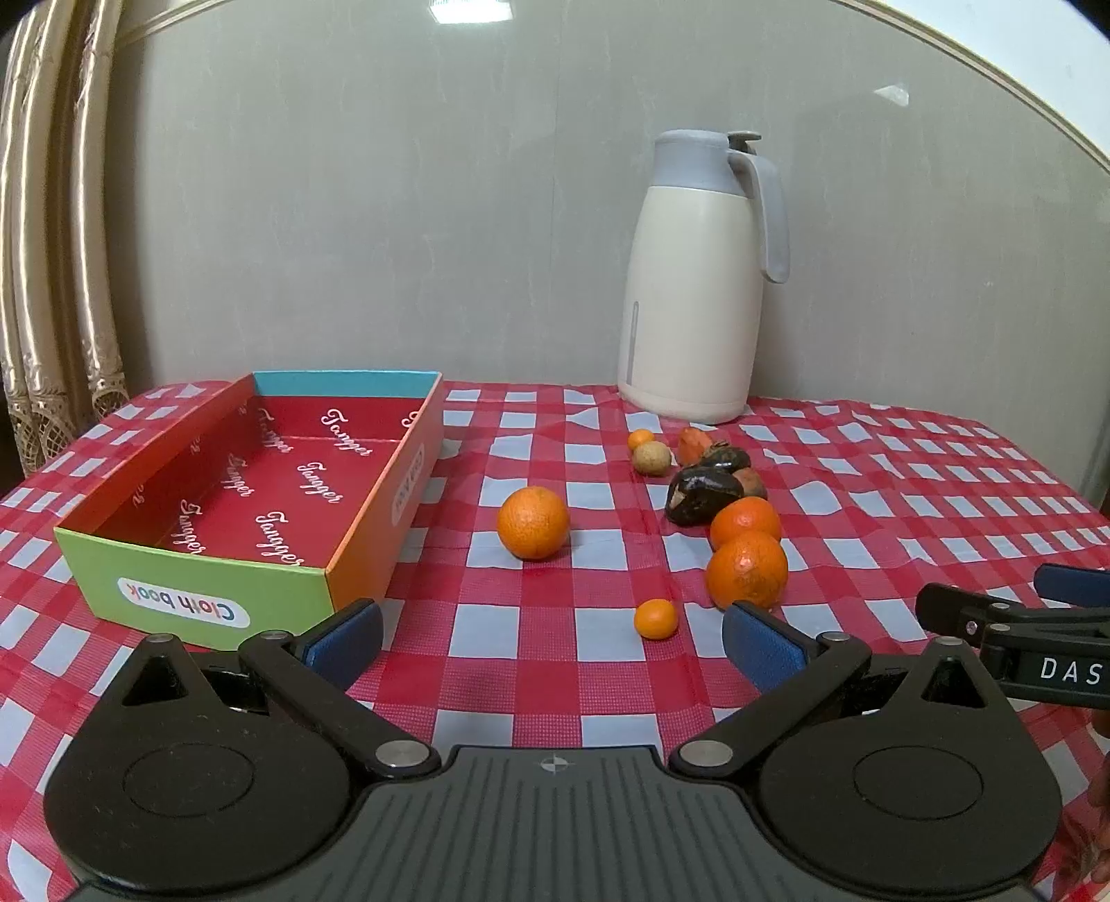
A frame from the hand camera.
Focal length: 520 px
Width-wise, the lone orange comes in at 0.038 meters.
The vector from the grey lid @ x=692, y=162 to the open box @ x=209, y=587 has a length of 0.443 meters.
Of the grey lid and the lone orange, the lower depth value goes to the lone orange.
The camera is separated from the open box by 0.170 meters.
